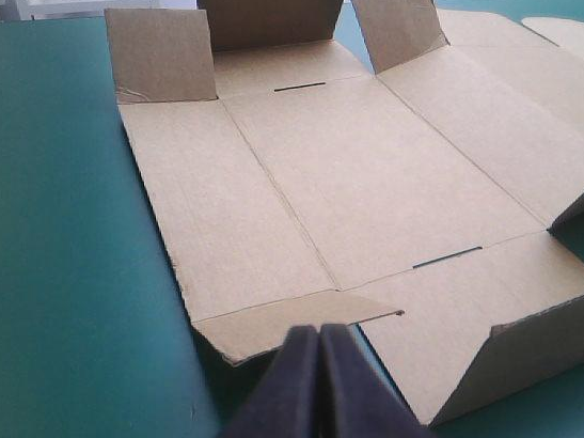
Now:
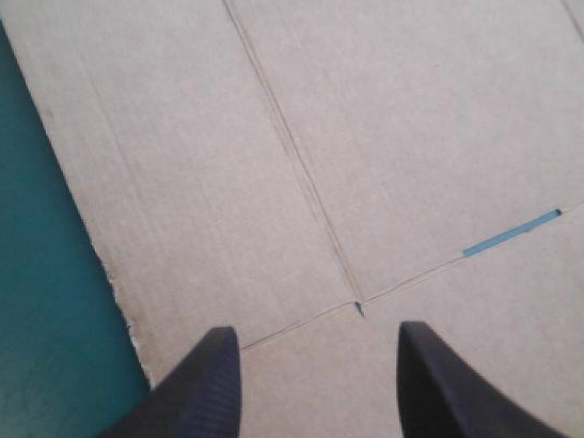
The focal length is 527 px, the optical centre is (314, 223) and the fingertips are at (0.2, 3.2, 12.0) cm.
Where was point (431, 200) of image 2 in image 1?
[388, 240]
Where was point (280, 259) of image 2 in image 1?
[284, 263]
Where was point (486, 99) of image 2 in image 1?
[419, 195]
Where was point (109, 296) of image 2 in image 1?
[172, 275]
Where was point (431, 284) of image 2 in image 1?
[391, 282]
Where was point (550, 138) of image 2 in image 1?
[467, 212]
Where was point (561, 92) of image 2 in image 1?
[469, 192]
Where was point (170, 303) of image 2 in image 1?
[209, 279]
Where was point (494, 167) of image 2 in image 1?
[430, 225]
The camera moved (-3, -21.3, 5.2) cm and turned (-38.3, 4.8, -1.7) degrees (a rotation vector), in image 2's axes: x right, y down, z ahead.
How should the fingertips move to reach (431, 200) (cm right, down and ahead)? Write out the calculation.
Match in image 1: (388, 240)
Lens distortion: small
Corrected for the turn = (388, 240) rotated by (38.3, -4.8, 1.7) degrees = (359, -162)
Disparity in y = -162 − 200 = -362 px
Pixels from centre = -162 − 223 = -385 px
Depth = (focal length × move down − pixels from centre × move ahead) ÷ disparity = (527 × (-21.3) − (-385) × 5.2) ÷ (-362) = (-11225.1 − (-2002)) ÷ (-362) = -9223.1 ÷ (-362) = 25.5 cm
Right of the camera = (x − centre x) × depth ÷ focal length = (431 − 314) × 25.5 ÷ 527 = 5.7 cm
Down from the camera = (y − centre y) × depth ÷ focal length = (200 − 223) × 25.5 ÷ 527 = -1.1 cm
Offset = (right, down, depth) − fingertips = (5.7, -1.1, 25.5) − (0.2, 3.2, 12.0) = (5.5, -4.3, 13.5) cm
Between the fingers? no
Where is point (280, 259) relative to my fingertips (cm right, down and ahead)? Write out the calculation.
Match in image 1: (284, 263)
Lens distortion: small
Corrected for the turn = (284, 263) rotated by (38.3, -4.8, 1.7) degrees = (232, -136)
Disparity in y = -136 − 259 = -395 px
Pixels from centre = -136 − 223 = -359 px
Depth = (focal length × move down − pixels from centre × move ahead) ÷ disparity = (527 × (-21.3) − (-359) × 5.2) ÷ (-395) = (-11225.1 − (-1866.8)) ÷ (-395) = -9358.3 ÷ (-395) = 23.7 cm
Right of the camera = (x − centre x) × depth ÷ focal length = (280 − 314) × 23.7 ÷ 527 = -1.5 cm
Down from the camera = (y − centre y) × depth ÷ focal length = (259 − 223) × 23.7 ÷ 527 = 1.6 cm
Offset = (right, down, depth) − fingertips = (-1.5, 1.6, 23.7) − (0.2, 3.2, 12.0) = (-1.7, -1.6, 11.7) cm
Between the fingers? no
